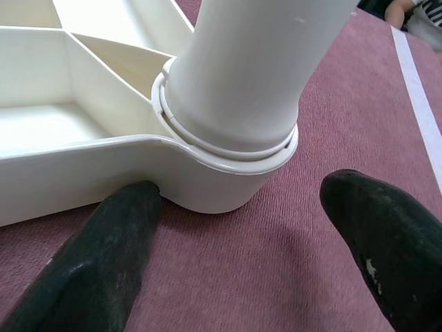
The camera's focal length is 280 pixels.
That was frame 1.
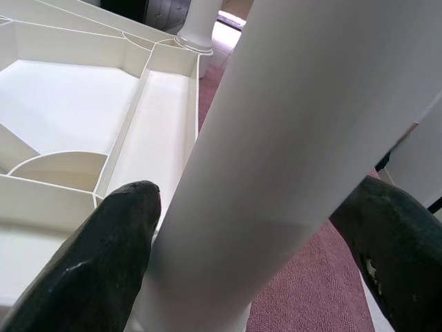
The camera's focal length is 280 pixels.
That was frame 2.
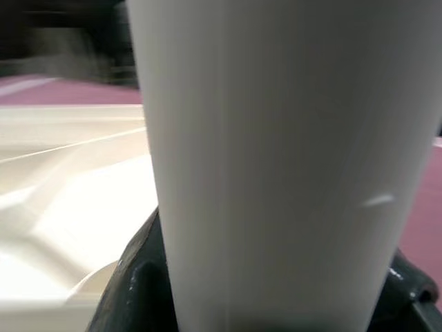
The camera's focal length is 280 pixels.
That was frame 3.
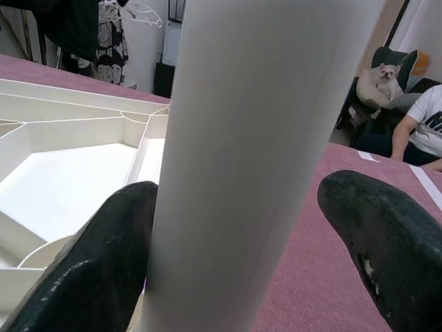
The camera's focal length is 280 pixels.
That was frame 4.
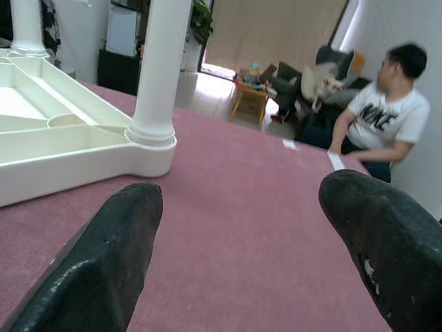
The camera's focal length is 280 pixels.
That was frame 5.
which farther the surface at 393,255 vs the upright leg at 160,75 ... The upright leg at 160,75
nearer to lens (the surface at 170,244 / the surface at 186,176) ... The surface at 170,244
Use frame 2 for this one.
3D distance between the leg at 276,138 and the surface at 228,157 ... 12 millimetres
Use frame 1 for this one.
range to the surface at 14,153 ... 63 millimetres
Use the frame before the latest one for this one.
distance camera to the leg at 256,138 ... 55 millimetres
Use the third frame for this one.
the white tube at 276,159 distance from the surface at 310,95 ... 11 millimetres
